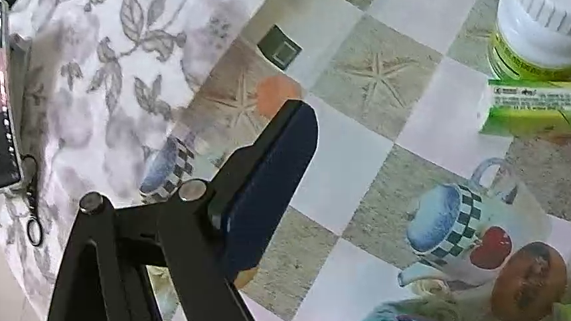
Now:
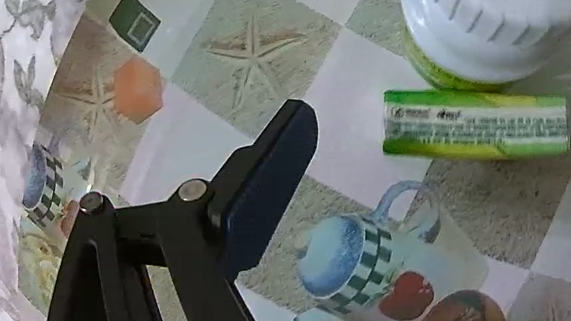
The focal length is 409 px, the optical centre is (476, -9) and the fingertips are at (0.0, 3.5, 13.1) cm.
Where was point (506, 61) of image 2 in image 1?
[565, 48]
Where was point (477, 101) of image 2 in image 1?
[546, 84]
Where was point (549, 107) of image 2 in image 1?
out of view
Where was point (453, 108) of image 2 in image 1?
[531, 88]
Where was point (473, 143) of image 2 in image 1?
[545, 109]
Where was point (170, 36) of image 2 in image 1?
[309, 60]
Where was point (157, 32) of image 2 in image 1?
[298, 57]
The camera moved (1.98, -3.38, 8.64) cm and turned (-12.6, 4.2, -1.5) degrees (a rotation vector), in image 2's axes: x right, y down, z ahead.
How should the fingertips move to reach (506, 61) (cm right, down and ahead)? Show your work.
Match in image 1: (565, 48)
Lens distortion: small
With the camera's turn undone = (565, 48) rotated by (12.6, -4.2, 1.5) degrees = (533, -41)
Disparity in y = -41 - 61 = -102 px
Pixels from centre = -41 - (-9) = -32 px
Depth = (focal length × move down - pixels from centre × move ahead) / disparity = (409 × (-3.38) - (-32) × 8.64) / (-102) = (-1382.42 - (-276.48)) / (-102) = -1105.94 / (-102) = 10.8 cm
Right of the camera = (x - centre x) × depth / focal length = (506 - 476) × 10.8 / 409 = 0.8 cm
Down from the camera = (y - centre y) × depth / focal length = (61 - (-9)) × 10.8 / 409 = 1.8 cm
Offset = (right, down, depth) - fingertips = (0.8, 1.8, 10.8) - (0.0, 3.5, 13.1) = (0.8, -1.7, -2.3) cm
Would closing now pinch that exact spot? no
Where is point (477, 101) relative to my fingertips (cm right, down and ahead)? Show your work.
Match in image 1: (546, 84)
Lens distortion: small
With the camera's turn undone = (546, 84) rotated by (12.6, -4.2, 1.5) degrees = (513, -7)
Disparity in y = -7 - 101 = -108 px
Pixels from centre = -7 - (-9) = 2 px
Depth = (focal length × move down - pixels from centre × move ahead) / disparity = (409 × (-3.38) - 2 × 8.64) / (-108) = (-1382.42 - 17.28) / (-108) = -1399.7 / (-108) = 13.0 cm
Right of the camera = (x - centre x) × depth / focal length = (477 - 476) × 13.0 / 409 = 0.0 cm
Down from the camera = (y - centre y) × depth / focal length = (101 - (-9)) × 13.0 / 409 = 3.5 cm
Offset = (right, down, depth) - fingertips = (0.0, 3.5, 13.0) - (0.0, 3.5, 13.1) = (0.0, 0.0, -0.1) cm
Would closing now pinch that exact spot? yes
